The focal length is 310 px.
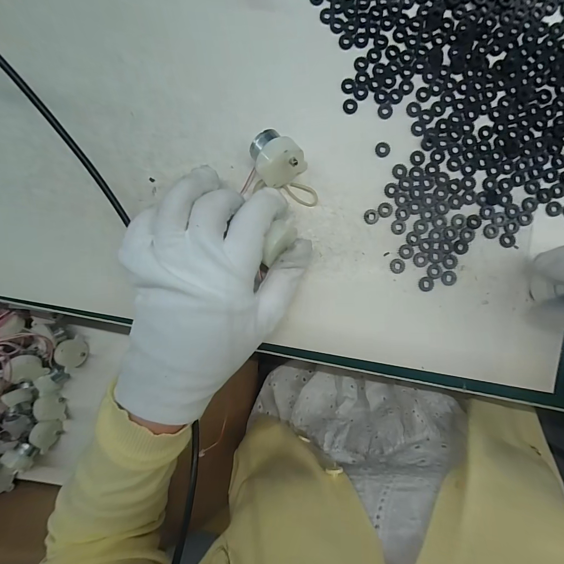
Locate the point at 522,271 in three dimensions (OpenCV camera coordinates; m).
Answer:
(0.174, -0.008, 0.221)

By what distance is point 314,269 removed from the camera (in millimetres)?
222

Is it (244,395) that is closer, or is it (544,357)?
(544,357)

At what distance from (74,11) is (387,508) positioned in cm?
41.2

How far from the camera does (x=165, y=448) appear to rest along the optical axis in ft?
0.67

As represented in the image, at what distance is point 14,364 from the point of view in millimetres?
321

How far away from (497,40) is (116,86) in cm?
28.1

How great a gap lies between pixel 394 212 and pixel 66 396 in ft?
1.39

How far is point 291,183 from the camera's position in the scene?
0.22 meters

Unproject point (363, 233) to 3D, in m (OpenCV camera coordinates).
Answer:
(0.060, -0.036, 0.224)

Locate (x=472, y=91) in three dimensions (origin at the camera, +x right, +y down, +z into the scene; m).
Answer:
(0.138, -0.138, 0.221)

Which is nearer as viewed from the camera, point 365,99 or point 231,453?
point 365,99

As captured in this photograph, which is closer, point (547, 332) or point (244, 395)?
point (547, 332)

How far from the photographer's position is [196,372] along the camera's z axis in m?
0.18

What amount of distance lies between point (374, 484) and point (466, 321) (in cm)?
13.3

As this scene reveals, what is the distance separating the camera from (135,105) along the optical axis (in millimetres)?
226

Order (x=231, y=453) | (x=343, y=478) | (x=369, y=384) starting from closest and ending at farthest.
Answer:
1. (x=343, y=478)
2. (x=369, y=384)
3. (x=231, y=453)

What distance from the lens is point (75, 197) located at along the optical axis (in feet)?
0.74

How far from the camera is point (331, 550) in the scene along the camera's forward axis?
16.9 cm

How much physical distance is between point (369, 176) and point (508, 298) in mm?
134

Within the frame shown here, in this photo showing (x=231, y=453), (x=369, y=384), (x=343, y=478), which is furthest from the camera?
(x=231, y=453)

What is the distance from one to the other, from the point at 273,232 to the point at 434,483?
196 mm

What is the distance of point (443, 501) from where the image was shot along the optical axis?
186 mm
